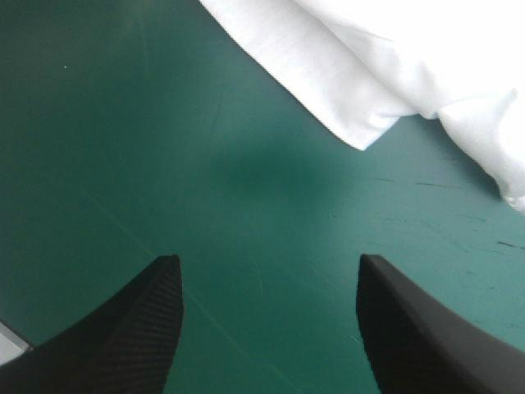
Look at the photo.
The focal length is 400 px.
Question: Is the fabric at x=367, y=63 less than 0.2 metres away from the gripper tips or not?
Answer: Yes.

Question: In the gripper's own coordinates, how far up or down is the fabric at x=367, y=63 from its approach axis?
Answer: 0.056 metres up.

